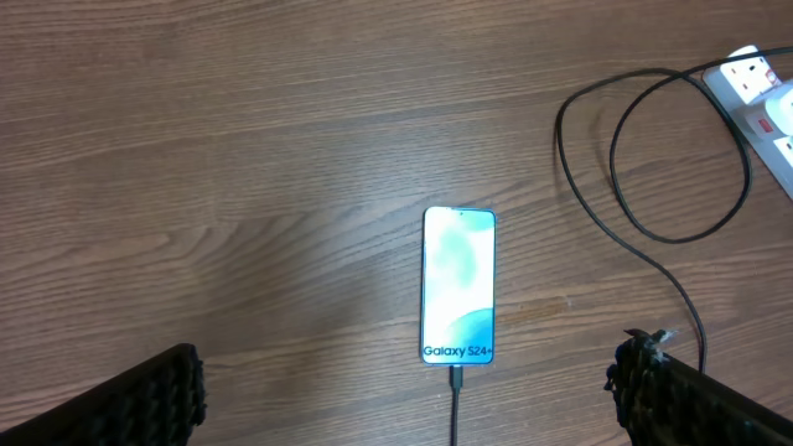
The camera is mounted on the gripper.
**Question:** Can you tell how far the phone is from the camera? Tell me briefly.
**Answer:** Looks like 41.1 cm.

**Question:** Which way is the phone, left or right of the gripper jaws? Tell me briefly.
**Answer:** Right, as far as I can tell.

